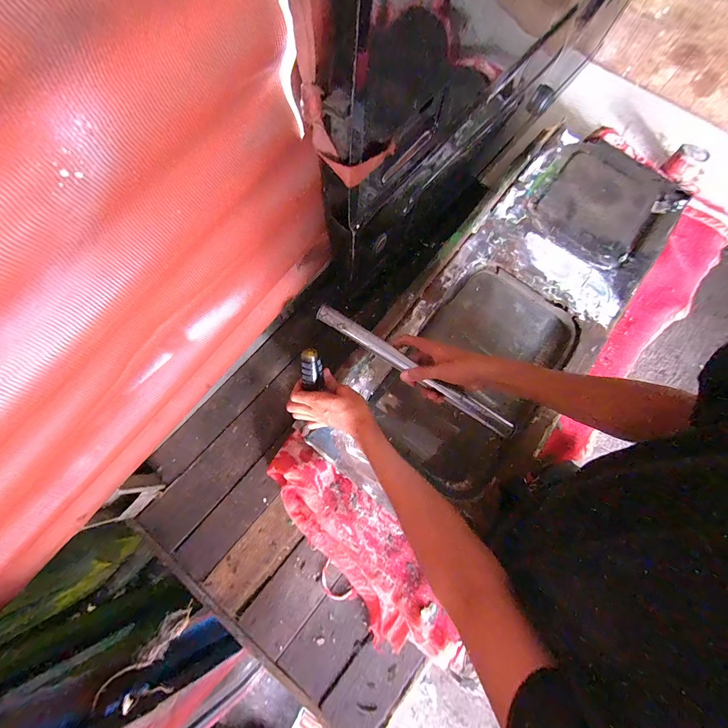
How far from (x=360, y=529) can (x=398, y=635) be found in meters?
0.18

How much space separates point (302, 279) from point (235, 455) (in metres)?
0.37

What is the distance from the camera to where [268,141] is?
1.188 feet

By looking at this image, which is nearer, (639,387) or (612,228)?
(639,387)

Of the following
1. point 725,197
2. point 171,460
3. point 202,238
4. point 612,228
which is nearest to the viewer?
point 202,238

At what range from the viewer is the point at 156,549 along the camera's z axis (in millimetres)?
596

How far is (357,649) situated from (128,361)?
593mm

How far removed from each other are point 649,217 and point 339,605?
1.05 meters

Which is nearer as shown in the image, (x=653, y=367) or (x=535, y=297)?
(x=535, y=297)

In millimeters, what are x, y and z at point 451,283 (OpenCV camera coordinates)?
(185, -169, 684)

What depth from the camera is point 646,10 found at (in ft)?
2.84

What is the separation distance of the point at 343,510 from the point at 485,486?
0.851 feet

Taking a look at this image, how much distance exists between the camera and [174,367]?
41.9 centimetres

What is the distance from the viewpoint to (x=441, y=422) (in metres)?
0.62

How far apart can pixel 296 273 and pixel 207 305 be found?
169 millimetres

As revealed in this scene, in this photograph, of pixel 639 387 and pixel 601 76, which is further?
pixel 601 76

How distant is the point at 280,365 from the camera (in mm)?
711

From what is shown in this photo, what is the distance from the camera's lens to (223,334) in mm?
467

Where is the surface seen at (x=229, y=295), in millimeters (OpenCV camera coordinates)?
(-184, -93, 444)

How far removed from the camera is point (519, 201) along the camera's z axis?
744mm

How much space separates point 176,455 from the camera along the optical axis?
0.65 meters

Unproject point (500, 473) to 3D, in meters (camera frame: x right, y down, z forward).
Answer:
(0.245, 0.196, 0.582)

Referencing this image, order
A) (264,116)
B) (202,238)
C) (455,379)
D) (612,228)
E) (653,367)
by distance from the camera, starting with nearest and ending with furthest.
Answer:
(264,116)
(202,238)
(455,379)
(612,228)
(653,367)
